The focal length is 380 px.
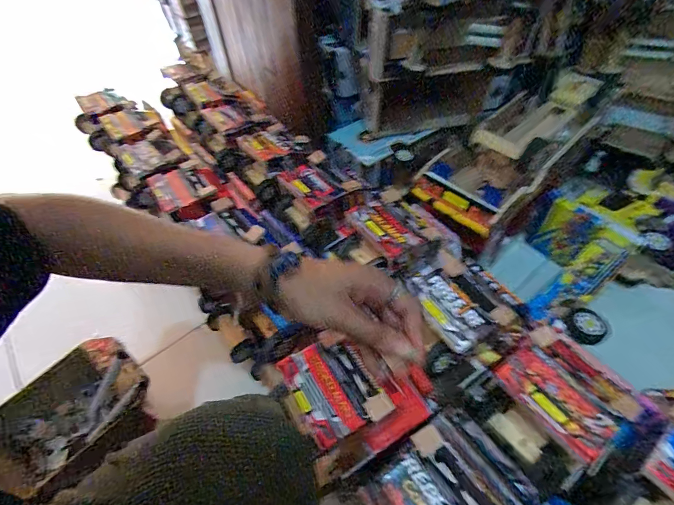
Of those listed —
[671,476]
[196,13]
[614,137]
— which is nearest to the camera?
[671,476]

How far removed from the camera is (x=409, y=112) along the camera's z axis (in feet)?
2.445

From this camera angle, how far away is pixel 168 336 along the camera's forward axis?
0.774 meters

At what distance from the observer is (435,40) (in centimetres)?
62.5

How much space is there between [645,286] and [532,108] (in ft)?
1.406

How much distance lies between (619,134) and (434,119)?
0.426 m

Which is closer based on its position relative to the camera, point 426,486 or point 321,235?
point 426,486

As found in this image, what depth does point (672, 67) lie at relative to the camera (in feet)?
2.354

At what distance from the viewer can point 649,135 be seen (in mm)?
782

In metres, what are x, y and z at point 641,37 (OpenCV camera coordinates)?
(0.593, -0.420, 0.719)

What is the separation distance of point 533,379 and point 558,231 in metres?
0.512

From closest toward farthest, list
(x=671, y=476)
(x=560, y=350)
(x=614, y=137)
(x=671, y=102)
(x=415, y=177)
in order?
(x=671, y=476), (x=560, y=350), (x=415, y=177), (x=671, y=102), (x=614, y=137)

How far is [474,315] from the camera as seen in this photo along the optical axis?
0.429 meters

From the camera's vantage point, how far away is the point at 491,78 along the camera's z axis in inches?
27.40

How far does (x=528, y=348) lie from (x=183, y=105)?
2.671 feet

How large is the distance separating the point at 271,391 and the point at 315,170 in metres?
0.352

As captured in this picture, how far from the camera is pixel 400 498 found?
1.072 ft

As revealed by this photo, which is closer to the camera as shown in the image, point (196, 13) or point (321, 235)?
point (321, 235)

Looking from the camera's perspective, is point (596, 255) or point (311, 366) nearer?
point (311, 366)

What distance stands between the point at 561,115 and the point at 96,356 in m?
0.935

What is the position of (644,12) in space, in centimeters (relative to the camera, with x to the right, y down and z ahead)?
(57.9, -45.2, 69.4)

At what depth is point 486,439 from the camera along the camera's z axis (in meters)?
0.396

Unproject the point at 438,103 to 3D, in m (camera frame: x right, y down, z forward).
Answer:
(0.200, -0.295, 0.734)
